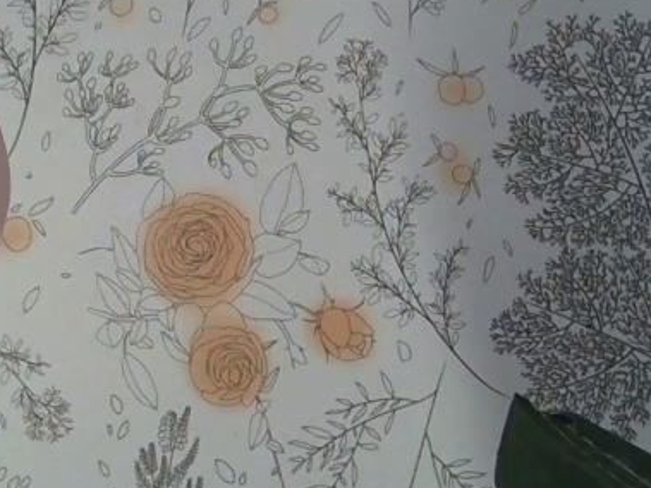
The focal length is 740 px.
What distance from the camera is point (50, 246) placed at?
250mm

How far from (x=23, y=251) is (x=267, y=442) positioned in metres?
0.107

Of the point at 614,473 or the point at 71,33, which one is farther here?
the point at 71,33

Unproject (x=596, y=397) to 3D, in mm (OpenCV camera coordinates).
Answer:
(83, 48, 255)

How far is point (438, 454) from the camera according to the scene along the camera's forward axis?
25.0 cm

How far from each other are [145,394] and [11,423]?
4.8 centimetres

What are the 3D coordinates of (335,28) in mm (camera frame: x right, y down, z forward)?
(3, -78, 266)

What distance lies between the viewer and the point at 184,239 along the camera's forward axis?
25.3 centimetres

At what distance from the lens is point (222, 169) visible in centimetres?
25.7

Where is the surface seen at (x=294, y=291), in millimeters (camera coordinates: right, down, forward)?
(-12, 16, 253)

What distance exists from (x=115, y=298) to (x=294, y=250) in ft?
0.210

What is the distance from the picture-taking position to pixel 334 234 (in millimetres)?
257

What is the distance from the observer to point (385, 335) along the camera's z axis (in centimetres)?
25.4

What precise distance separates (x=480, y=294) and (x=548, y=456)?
16.5 centimetres

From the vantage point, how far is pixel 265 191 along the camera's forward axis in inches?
10.12

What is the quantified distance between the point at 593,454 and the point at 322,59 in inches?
7.90

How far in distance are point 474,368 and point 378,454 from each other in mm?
42

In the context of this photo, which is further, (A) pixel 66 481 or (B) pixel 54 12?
(B) pixel 54 12

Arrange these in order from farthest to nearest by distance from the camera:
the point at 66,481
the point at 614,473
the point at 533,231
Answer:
the point at 533,231 > the point at 66,481 > the point at 614,473

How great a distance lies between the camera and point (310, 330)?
0.827 feet

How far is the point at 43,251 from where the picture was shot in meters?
0.250

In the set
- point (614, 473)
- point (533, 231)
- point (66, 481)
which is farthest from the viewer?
point (533, 231)

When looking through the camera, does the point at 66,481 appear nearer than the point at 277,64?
Yes
